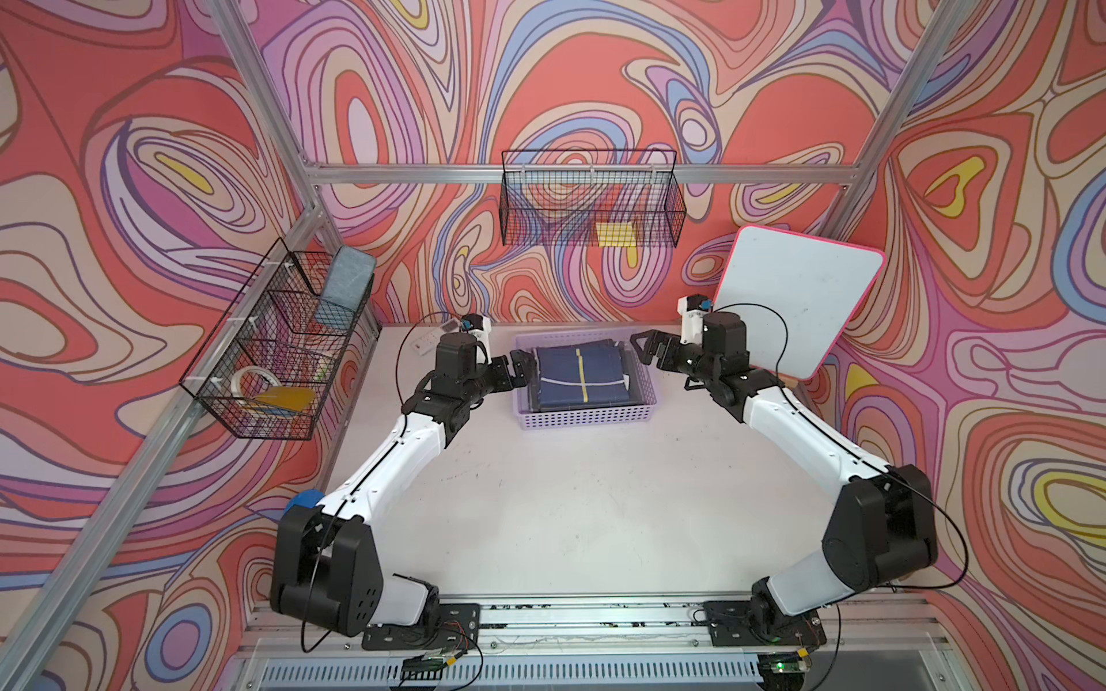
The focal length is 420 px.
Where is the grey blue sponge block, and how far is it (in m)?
(351, 273), 0.822 m
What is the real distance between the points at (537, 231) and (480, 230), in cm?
14.0
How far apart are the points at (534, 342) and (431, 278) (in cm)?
32.9
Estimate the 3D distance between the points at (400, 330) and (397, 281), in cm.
15.8
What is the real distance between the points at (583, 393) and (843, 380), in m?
0.606
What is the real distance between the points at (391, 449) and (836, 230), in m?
1.078
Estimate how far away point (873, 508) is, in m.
0.432
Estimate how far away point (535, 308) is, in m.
1.227
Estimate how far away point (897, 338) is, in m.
0.826
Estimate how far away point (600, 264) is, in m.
1.121
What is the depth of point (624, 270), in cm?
113.4
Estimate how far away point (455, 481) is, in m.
0.932
